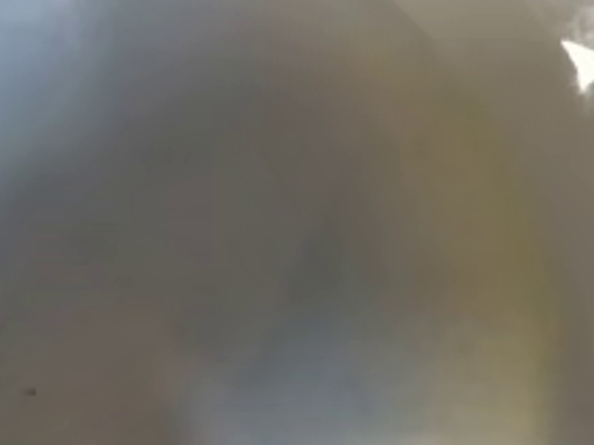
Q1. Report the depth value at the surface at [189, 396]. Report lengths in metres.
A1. 0.074 m

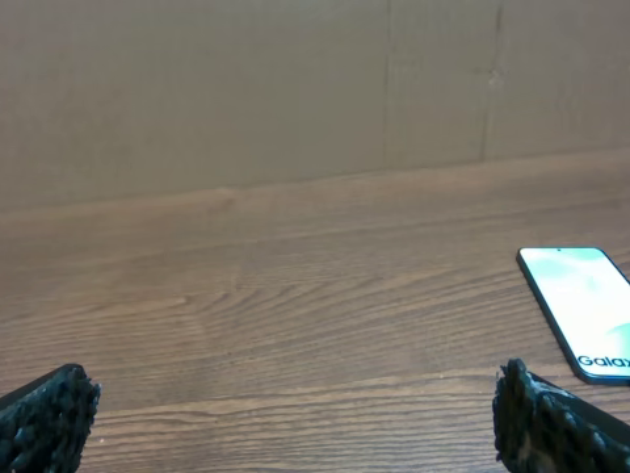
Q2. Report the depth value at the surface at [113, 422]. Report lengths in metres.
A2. 0.291 m

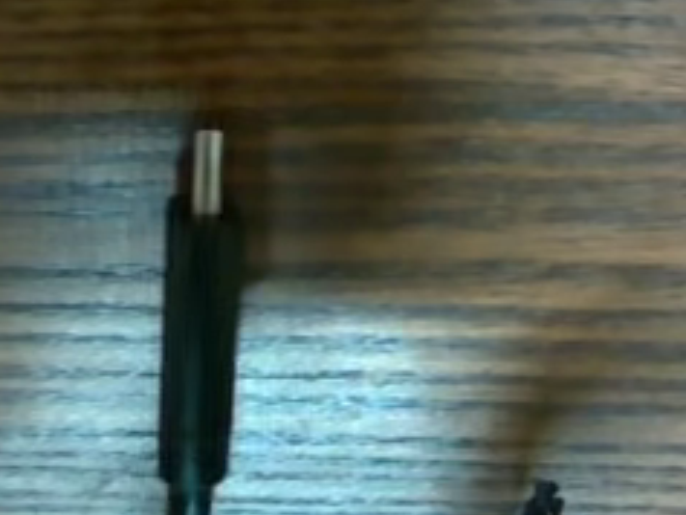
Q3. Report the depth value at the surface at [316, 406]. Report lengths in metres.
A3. 0.100 m

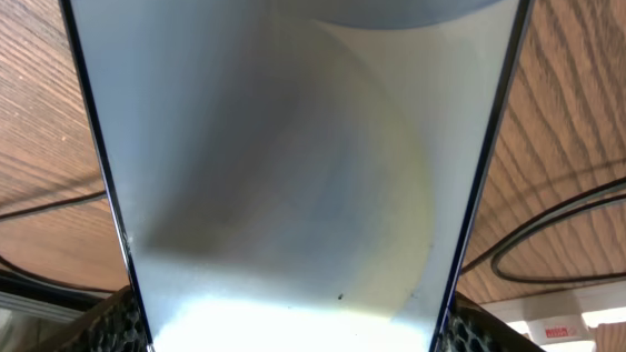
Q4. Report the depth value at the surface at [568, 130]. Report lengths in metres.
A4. 0.181 m

